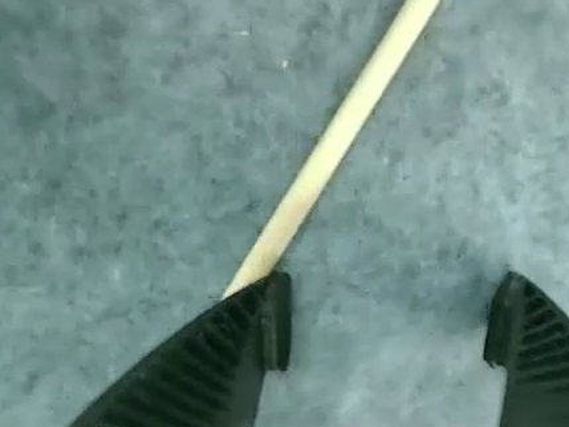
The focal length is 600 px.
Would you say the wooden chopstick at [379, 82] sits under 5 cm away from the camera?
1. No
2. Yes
1

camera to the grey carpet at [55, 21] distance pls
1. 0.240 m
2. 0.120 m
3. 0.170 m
2

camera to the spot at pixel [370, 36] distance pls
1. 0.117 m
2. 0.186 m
1

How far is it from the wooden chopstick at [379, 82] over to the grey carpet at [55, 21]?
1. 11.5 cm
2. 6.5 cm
2

